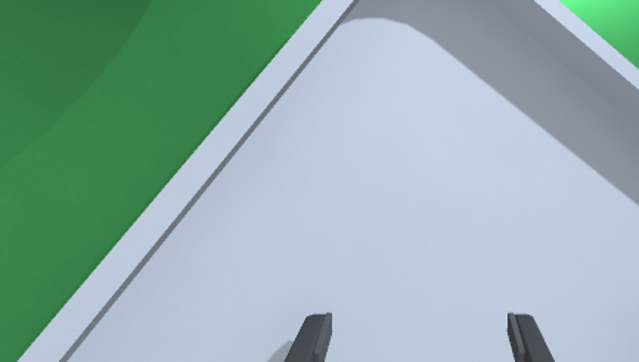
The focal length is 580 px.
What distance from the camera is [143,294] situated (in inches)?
5.18

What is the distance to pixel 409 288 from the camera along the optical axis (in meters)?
0.14

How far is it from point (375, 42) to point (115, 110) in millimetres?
63

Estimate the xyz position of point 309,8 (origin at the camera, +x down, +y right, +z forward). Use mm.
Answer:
(-45, -2, 151)

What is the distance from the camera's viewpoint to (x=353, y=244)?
141mm

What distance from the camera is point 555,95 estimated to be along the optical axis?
0.16m

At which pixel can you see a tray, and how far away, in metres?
(413,256), 0.143 metres

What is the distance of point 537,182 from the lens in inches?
5.99

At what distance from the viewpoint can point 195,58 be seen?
14.4 centimetres

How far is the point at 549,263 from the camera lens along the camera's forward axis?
14.9 centimetres

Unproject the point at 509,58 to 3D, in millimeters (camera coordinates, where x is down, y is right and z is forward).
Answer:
(-35, 54, 157)

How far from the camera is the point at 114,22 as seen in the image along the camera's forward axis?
0.14m
